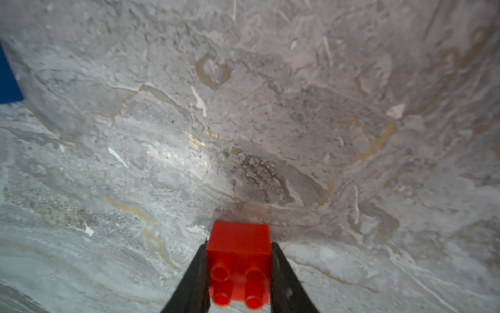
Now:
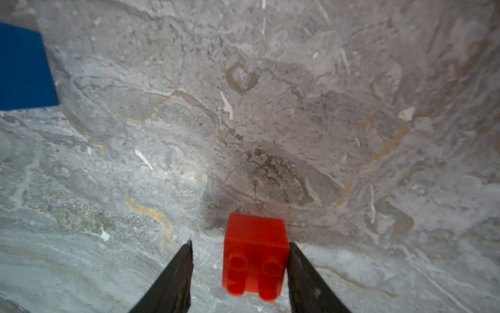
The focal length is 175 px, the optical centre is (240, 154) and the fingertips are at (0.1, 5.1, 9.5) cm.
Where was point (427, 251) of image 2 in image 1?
[412, 252]
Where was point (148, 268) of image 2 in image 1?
[134, 261]
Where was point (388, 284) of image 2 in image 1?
[371, 281]
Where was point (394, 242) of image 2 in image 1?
[379, 243]
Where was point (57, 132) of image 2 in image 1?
[26, 129]
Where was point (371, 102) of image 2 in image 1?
[357, 98]
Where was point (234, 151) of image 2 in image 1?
[210, 150]
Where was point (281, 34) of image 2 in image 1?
[255, 20]
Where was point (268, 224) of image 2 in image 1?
[251, 231]
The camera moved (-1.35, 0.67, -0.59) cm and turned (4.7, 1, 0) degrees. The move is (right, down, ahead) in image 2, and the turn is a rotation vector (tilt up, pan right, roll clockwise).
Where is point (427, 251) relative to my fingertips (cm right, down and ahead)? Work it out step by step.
Same point in image 1: (412, 252)
Lens distortion: small
Corrected for the turn = (412, 252) rotated by (-4.7, -1, 0) degrees = (415, 270)
Parallax in y = 270 - 251 = 19 px
Pixels from centre = 270 - 154 = 116 px
Depth = (focal length × move down - pixels from centre × move ahead) / parallax = (175 × 0.67 - 116 × (-0.59)) / 19 = (117.25 - (-68.44)) / 19 = 185.69 / 19 = 9.8 cm
Right of the camera ≈ 10.6 cm
Down from the camera ≈ 5.0 cm
Offset = (right, down, depth) - fingertips = (10.6, 5.0, 9.8) - (0.1, 5.1, 9.5) = (10.5, -0.1, 0.3) cm
Between the fingers? no
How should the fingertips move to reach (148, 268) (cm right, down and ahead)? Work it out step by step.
Same point in image 1: (134, 261)
Lens distortion: small
Corrected for the turn = (134, 261) rotated by (-4.7, -1, 0) degrees = (124, 283)
Parallax in x = 124 - 148 = -24 px
Pixels from centre = 124 - 240 = -116 px
Depth = (focal length × move right - pixels from centre × move ahead) / parallax = (175 × (-1.35) - (-116) × (-0.59)) / (-24) = (-236.25 - 68.44) / (-24) = -304.69 / (-24) = 12.7 cm
Right of the camera ≈ -6.7 cm
Down from the camera ≈ 7.7 cm
Offset = (right, down, depth) - fingertips = (-6.7, 7.7, 12.7) - (0.1, 5.1, 9.5) = (-6.8, 2.6, 3.2) cm
Between the fingers? no
